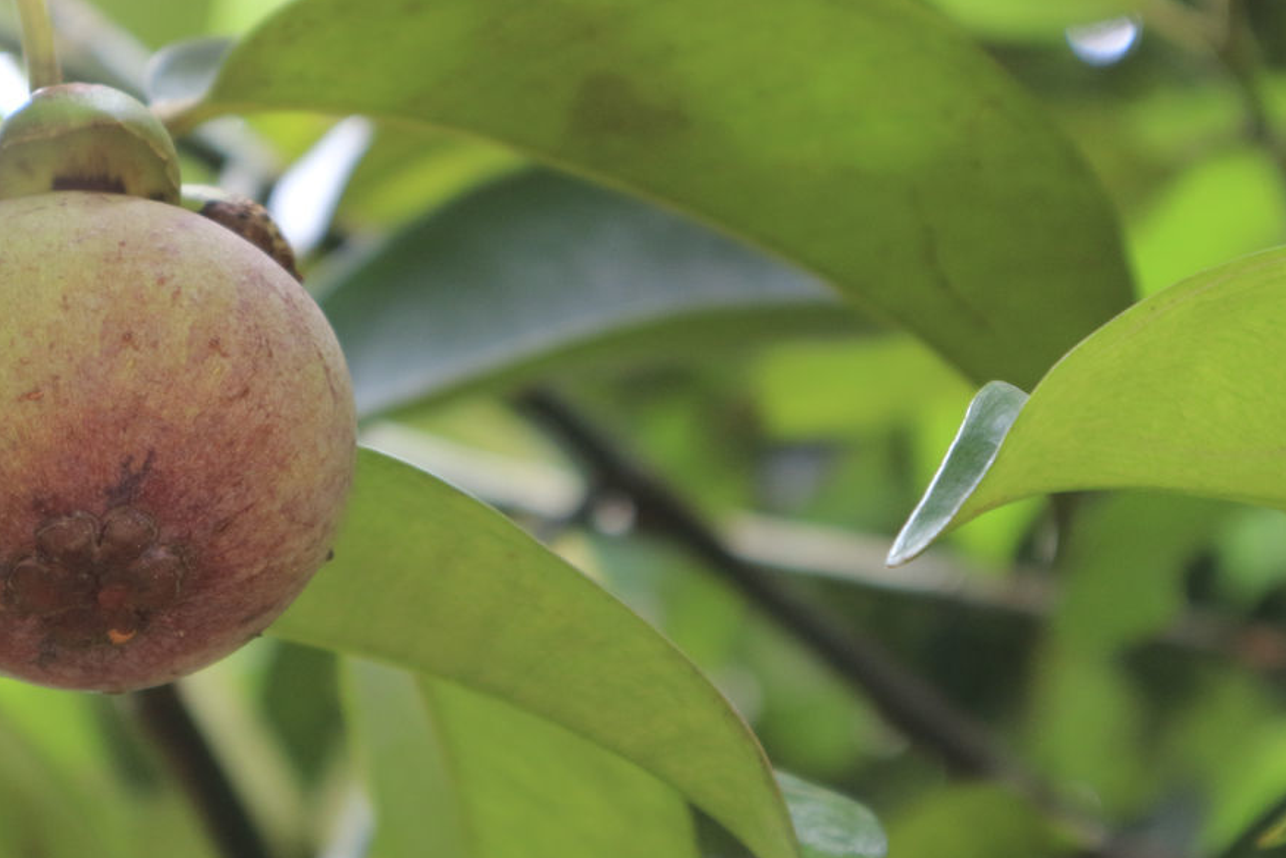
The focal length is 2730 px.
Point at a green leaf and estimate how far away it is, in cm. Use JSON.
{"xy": [728, 112], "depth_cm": 32.9}
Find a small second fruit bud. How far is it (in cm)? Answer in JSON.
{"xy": [81, 146], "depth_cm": 28.3}
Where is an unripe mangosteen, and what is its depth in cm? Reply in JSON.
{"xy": [84, 440], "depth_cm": 25.9}
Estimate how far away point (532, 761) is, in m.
0.371
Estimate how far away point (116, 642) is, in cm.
27.1
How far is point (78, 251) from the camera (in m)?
0.264
